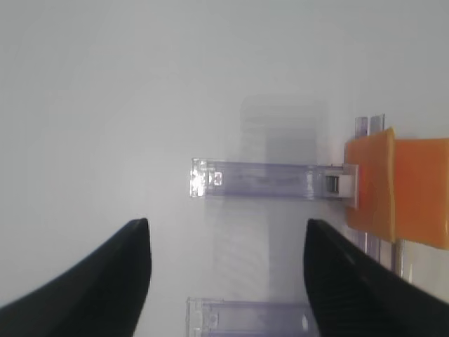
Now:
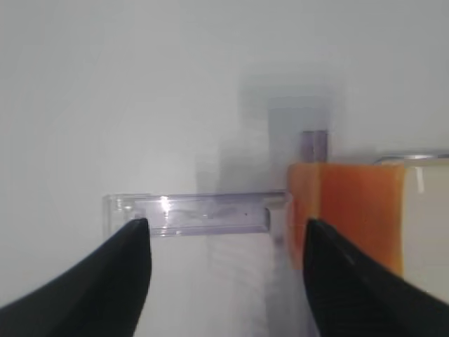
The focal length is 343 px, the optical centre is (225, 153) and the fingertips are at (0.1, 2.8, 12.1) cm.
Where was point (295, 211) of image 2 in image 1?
[360, 178]
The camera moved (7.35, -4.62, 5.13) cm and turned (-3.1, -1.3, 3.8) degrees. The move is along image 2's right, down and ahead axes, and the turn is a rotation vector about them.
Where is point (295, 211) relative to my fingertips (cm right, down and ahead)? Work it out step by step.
Same point in image 1: (360, 178)
Lens distortion: small
Corrected for the turn = (360, 178) rotated by (3.1, 1.3, -3.8) degrees = (370, 150)
Shift in x = 370 - 295 = 75 px
Pixels from centre = 370 - 225 = 145 px
Depth = (focal length · move right - pixels from centre · move ahead) / shift = (343 · 7.35 - 145 · 5.13) / 75 = (2521.05 - 743.85) / 75 = 1777.2 / 75 = 23.7 cm
Right of the camera = (x - centre x) · depth / focal length = (295 - 225) · 23.7 / 343 = 4.8 cm
Down from the camera = (y - centre y) · depth / focal length = (211 - 153) · 23.7 / 343 = 4.0 cm
From the fingertips = (right, down, depth) - fingertips = (4.8, 4.0, 23.7) - (0.1, 2.8, 12.1) = (4.7, 1.2, 11.6) cm
Would the fingertips close on that exact spot? no
